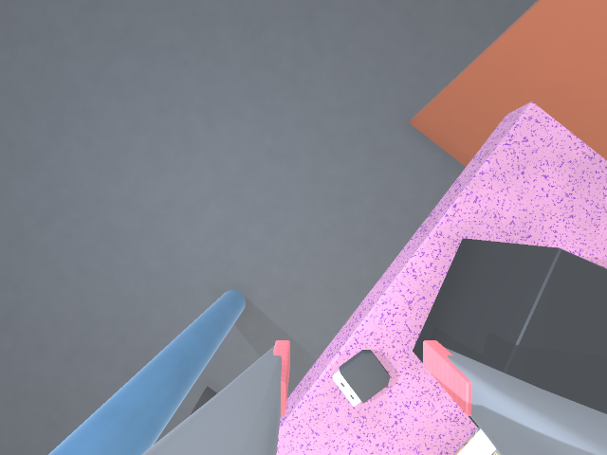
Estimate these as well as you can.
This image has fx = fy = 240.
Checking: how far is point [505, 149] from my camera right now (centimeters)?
20.5 centimeters
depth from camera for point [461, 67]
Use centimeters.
81.5 centimeters
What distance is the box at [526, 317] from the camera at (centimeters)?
13.0 centimeters
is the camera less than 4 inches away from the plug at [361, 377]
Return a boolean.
false
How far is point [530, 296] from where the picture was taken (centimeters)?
13.2 centimeters
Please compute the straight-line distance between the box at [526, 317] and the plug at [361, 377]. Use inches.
5.0 inches
